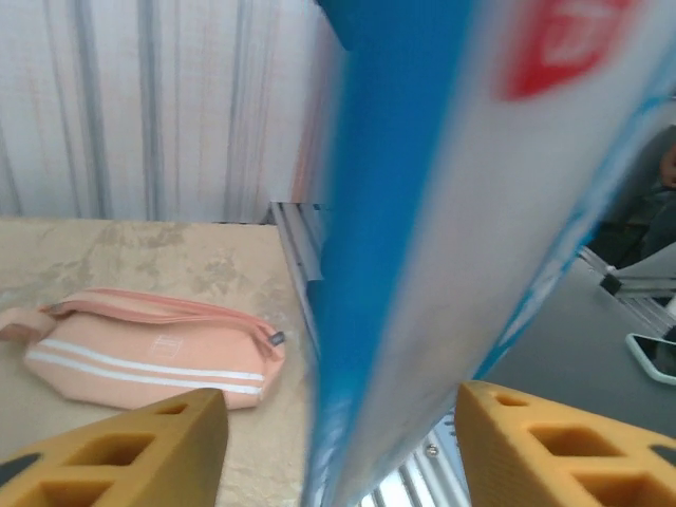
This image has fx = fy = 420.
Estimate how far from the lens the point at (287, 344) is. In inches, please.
17.1 inches.
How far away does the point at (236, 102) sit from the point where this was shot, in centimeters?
58.0 centimeters.
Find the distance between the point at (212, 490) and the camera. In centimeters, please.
8.6 centimeters.
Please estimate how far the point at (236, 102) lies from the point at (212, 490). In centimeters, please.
57.0 centimeters.
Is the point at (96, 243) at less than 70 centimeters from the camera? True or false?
True.
